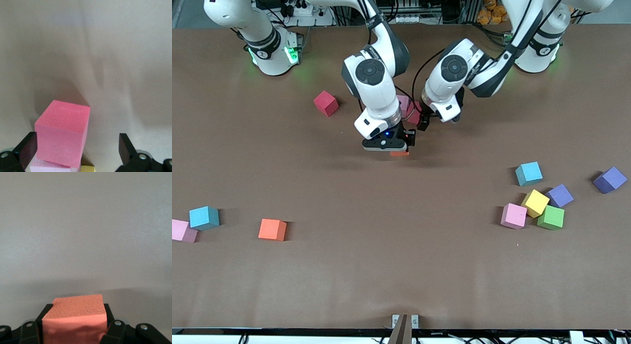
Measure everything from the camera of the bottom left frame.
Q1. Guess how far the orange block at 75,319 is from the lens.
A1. The camera is 12.6 cm from the orange block at 75,319.

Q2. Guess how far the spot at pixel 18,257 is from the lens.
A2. The camera is 28.7 cm from the spot at pixel 18,257.

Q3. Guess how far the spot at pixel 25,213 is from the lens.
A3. The camera is 28.3 cm from the spot at pixel 25,213.

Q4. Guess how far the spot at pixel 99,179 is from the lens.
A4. The camera is 25.6 cm from the spot at pixel 99,179.

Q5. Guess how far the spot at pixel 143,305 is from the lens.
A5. The camera is 24.5 cm from the spot at pixel 143,305.

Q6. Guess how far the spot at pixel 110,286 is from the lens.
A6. The camera is 25.4 cm from the spot at pixel 110,286.

